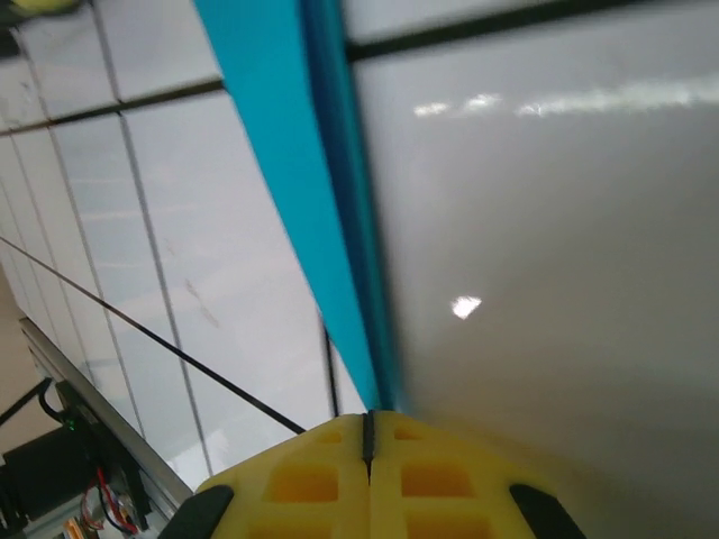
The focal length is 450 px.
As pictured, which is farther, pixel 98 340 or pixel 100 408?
pixel 100 408

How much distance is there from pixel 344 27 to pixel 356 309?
5.2 centimetres

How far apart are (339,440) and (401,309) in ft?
0.093

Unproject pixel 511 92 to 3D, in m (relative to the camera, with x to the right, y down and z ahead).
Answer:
(0.022, -0.026, 0.063)

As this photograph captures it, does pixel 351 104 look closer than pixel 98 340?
Yes

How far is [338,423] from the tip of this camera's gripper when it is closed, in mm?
13

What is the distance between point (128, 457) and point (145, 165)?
0.919 ft

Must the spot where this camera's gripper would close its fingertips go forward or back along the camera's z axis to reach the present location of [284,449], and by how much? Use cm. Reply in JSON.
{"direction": "back", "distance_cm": 1.9}

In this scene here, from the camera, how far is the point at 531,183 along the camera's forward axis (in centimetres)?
6.5

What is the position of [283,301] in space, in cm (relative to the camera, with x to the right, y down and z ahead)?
(-2.1, 0.7, 12.1)

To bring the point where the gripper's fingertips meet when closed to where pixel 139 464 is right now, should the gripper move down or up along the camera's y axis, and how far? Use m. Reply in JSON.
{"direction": "down", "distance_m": 0.106}

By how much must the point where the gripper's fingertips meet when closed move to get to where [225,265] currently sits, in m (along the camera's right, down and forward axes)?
(-0.044, -0.037, 0.045)

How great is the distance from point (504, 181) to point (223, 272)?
9.9 cm

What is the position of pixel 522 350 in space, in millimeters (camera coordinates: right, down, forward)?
(28, 13, 74)

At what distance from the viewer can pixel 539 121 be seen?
0.061 m

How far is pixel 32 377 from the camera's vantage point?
0.622 m

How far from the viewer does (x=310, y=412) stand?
0.129m

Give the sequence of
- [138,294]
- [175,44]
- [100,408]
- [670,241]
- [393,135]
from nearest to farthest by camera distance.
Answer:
[670,241] → [393,135] → [175,44] → [138,294] → [100,408]

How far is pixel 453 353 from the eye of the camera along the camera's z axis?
85 mm

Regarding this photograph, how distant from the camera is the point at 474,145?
0.069 metres

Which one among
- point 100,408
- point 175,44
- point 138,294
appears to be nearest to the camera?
point 175,44

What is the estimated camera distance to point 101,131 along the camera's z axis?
0.177m

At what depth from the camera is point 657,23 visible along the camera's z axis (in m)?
0.050

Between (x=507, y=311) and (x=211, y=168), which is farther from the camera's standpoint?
(x=211, y=168)

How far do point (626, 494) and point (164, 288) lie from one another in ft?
0.548

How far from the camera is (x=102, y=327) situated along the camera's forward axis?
0.278 metres

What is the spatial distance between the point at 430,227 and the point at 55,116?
21.8 cm
